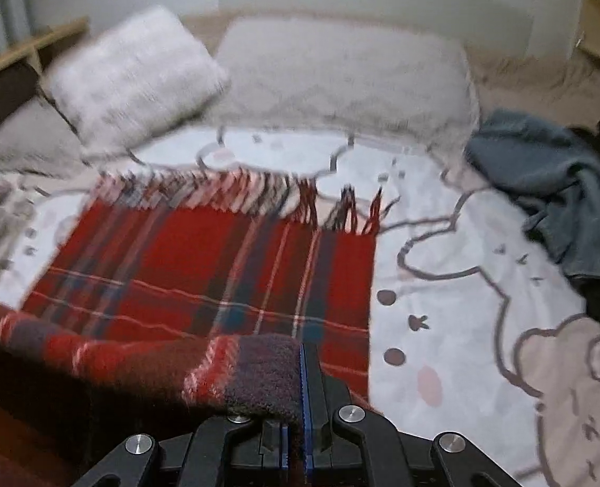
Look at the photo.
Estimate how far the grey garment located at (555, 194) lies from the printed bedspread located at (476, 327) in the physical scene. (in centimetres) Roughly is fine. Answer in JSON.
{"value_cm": 32}

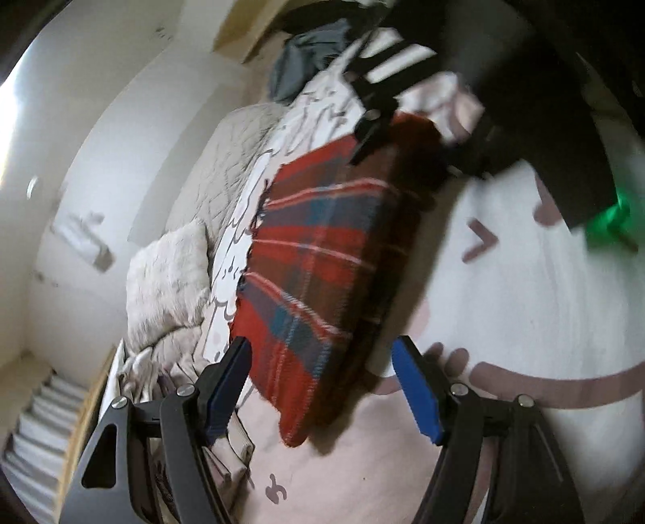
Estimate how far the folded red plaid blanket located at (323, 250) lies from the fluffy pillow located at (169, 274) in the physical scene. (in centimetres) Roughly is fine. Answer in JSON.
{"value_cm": 66}

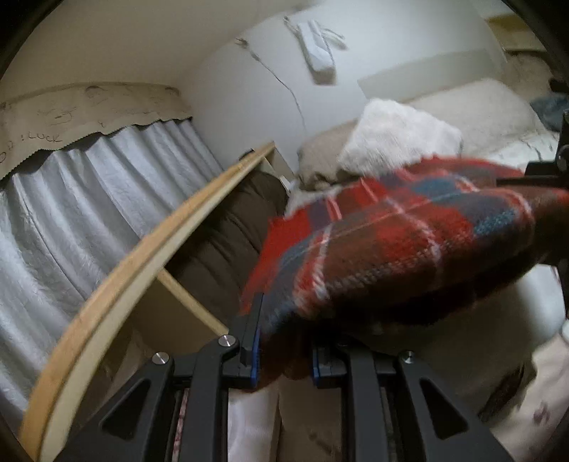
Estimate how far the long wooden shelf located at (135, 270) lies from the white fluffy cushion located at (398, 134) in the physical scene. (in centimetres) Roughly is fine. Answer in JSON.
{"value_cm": 68}

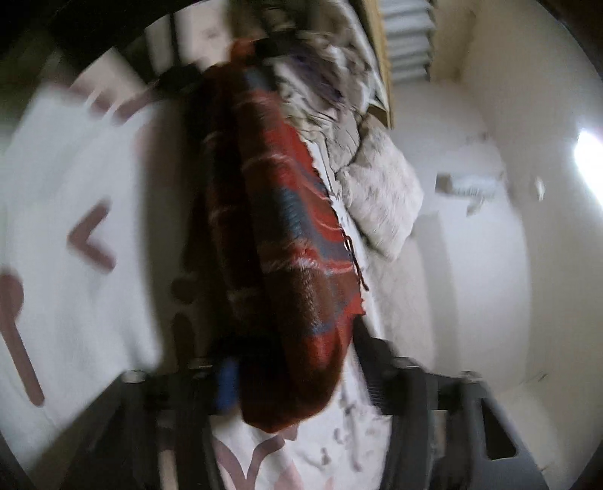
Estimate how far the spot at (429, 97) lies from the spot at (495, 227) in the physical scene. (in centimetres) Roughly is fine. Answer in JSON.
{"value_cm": 90}

